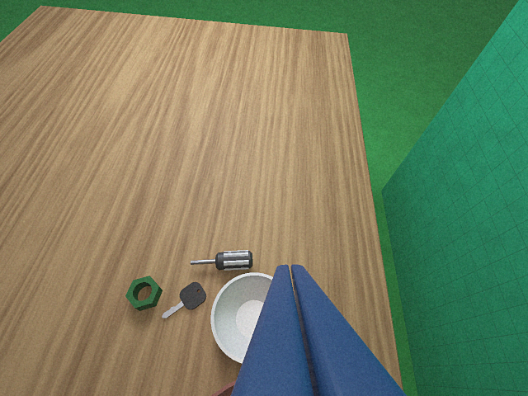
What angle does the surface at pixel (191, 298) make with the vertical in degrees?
90°
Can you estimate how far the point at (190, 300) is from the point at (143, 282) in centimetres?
5.8 cm
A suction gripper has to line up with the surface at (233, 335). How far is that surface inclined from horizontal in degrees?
34°
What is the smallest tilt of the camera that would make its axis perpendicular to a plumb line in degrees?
57°
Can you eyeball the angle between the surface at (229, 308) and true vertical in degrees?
55°
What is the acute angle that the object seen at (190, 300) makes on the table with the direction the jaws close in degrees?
37°
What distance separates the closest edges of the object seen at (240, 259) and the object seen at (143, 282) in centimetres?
4.2 cm
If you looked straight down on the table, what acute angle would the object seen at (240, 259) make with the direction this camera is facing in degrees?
82°
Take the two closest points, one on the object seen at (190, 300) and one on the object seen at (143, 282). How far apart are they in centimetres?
1.3 cm
